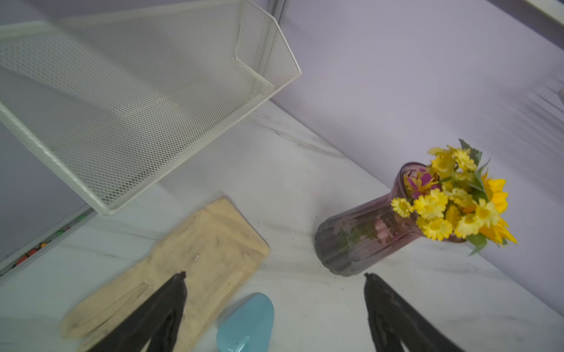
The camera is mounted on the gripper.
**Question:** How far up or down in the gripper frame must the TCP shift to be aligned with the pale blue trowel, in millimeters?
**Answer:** Go 204 millimetres down.

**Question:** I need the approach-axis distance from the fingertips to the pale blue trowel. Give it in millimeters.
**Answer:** That'd be 79 millimetres.

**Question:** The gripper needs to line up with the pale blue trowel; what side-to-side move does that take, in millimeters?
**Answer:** Close to 44 millimetres left.

